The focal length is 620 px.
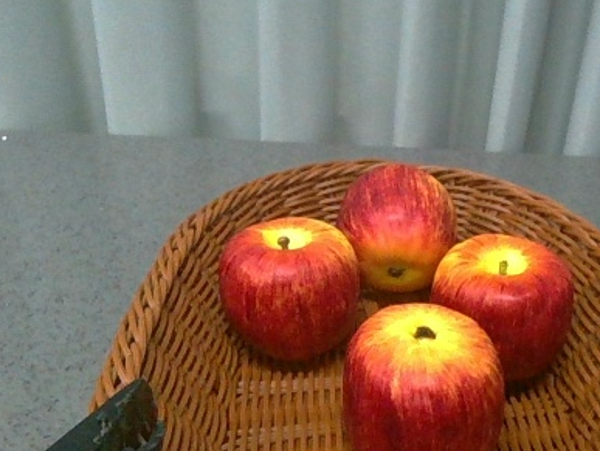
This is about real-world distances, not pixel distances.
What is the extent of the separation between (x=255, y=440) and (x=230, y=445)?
11 millimetres

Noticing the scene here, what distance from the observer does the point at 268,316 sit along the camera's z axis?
0.949 feet

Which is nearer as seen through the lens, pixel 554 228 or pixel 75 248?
pixel 554 228

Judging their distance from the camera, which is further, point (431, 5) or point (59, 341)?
point (431, 5)

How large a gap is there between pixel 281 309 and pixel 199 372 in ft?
0.162

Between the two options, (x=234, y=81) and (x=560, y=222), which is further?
(x=234, y=81)

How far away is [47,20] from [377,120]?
361 millimetres

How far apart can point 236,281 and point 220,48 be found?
1.461ft

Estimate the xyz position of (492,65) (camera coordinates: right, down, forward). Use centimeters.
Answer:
(19.8, -16.4, 63.1)

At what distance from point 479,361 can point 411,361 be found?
2.7 centimetres

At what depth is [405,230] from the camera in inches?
12.94

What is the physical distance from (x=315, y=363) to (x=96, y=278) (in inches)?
7.04

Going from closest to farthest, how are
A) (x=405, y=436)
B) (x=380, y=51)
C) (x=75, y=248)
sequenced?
(x=405, y=436) < (x=75, y=248) < (x=380, y=51)

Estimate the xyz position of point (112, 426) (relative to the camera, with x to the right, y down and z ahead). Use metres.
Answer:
(-0.025, 0.027, 0.083)

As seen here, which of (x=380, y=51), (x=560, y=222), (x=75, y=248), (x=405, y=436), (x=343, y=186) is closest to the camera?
(x=405, y=436)

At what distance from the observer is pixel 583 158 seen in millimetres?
623

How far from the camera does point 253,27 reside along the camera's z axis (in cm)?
62.5

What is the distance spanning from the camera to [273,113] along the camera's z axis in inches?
25.67

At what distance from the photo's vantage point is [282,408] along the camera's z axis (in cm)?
29.5

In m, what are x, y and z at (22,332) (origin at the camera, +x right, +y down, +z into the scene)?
(-0.161, 0.063, 0.369)

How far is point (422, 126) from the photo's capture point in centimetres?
64.6

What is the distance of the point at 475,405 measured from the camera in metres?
0.225

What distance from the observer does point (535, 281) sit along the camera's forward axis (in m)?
0.273
